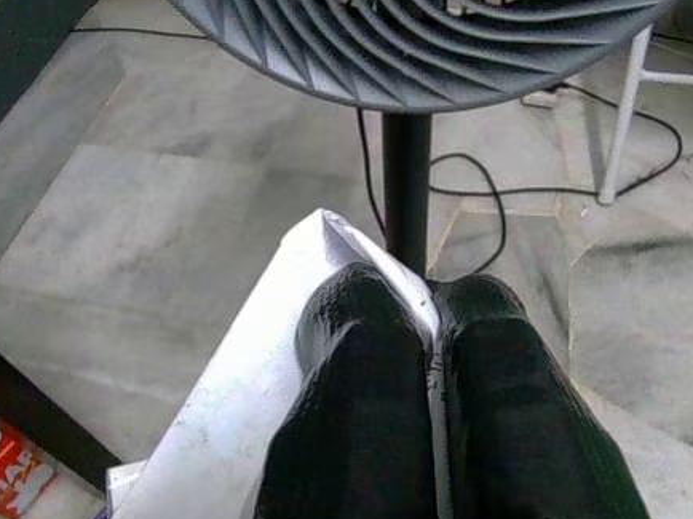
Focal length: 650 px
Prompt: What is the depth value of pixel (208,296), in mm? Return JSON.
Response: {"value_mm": 887}

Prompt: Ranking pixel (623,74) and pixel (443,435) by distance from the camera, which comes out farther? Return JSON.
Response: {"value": "pixel (623,74)"}

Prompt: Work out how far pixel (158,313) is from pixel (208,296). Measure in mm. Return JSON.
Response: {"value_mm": 69}

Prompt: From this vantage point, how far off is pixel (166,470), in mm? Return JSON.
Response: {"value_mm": 92}

